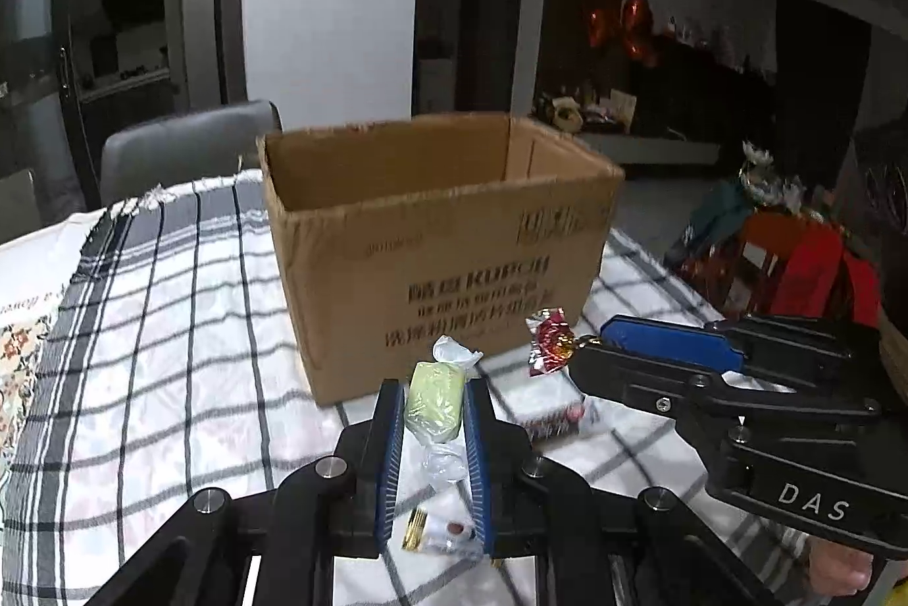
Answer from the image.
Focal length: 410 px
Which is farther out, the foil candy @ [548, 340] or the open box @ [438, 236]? The open box lies farther out.
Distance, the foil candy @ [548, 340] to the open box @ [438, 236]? Approximately 10 cm.
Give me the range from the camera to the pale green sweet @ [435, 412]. Looks like 13 cm.
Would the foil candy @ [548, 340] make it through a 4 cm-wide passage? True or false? True.
